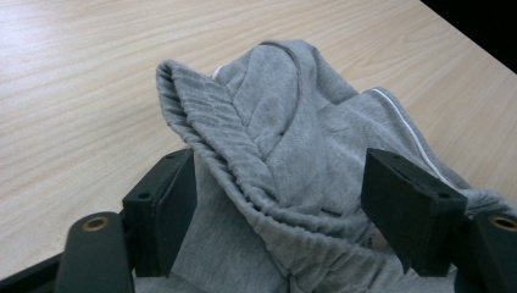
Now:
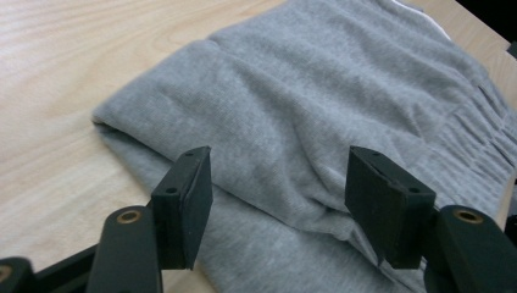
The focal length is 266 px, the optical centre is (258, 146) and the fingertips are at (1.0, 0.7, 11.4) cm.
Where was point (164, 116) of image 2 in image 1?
[191, 278]
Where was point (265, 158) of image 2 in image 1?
out of view
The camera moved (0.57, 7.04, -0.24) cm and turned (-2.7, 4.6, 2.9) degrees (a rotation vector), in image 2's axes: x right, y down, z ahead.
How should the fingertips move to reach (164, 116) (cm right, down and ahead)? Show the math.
Same point in image 1: (191, 278)
Lens distortion: small
Corrected for the turn = (191, 278) rotated by (2.7, -4.6, -2.9) degrees = (176, 269)
Disparity in y = 269 - 116 = 153 px
Pixels from centre = 269 - 146 = 123 px
Depth = (focal length × move down - pixels from centre × move ahead) / disparity = (266 × 7.04 - 123 × (-0.24)) / 153 = (1872.64 - (-29.52)) / 153 = 1902.16 / 153 = 12.4 cm
Right of the camera = (x - centre x) × depth / focal length = (164 - 258) × 12.4 / 266 = -4.4 cm
Down from the camera = (y - centre y) × depth / focal length = (116 - 146) × 12.4 / 266 = -1.4 cm
From the fingertips = (right, down, depth) - fingertips = (-4.4, -1.4, 12.4) - (1.0, 0.7, 11.4) = (-5.4, -2.1, 1.0) cm
Would the fingertips close on that exact spot? no
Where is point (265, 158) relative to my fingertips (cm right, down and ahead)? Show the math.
Same point in image 1: out of view, so can't triangulate
Depth by eye ≈ 13.0 cm
Right of the camera = (x - centre x) × depth / focal length = (265 - 258) × 13.0 / 266 = 0.3 cm
Down from the camera = (y - centre y) × depth / focal length = (158 - 146) × 13.0 / 266 = 0.6 cm
From the fingertips = (right, down, depth) - fingertips = (0.3, 0.6, 13.0) - (1.0, 0.7, 11.4) = (-0.7, -0.1, 1.6) cm
Would the fingertips close on that exact spot? no
